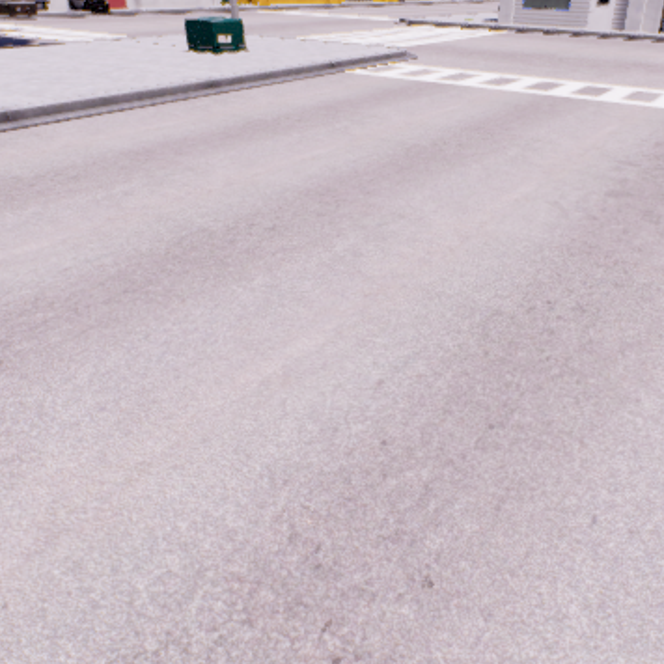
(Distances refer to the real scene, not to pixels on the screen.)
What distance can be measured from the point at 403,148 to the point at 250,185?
3.17m

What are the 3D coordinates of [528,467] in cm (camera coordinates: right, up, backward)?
(125, -84, -360)

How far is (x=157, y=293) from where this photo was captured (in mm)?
5949

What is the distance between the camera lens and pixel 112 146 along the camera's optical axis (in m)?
10.9

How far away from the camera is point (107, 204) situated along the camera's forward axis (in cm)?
825

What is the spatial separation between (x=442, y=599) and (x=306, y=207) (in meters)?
5.84

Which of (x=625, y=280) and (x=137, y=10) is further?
(x=137, y=10)

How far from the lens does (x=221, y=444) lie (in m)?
4.04

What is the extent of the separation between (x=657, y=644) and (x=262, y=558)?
1968 millimetres

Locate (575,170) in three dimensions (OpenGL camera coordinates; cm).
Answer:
(396, 261, -905)

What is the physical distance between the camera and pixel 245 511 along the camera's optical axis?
353cm

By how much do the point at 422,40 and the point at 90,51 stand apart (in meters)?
15.3

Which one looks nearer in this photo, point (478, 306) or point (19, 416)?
point (19, 416)

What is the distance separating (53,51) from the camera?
2104 cm

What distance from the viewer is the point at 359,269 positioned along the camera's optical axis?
20.4 feet

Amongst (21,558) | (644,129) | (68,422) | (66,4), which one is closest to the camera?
(21,558)

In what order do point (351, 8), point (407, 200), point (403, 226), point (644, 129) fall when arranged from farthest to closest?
point (351, 8) → point (644, 129) → point (407, 200) → point (403, 226)

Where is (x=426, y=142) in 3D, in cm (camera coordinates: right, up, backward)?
(180, 351, -1080)

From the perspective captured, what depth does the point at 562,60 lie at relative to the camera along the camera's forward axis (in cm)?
2178

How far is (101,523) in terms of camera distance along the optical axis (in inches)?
140

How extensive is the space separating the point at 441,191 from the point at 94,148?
20.1ft

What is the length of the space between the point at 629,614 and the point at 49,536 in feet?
9.91

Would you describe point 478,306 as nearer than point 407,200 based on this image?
Yes
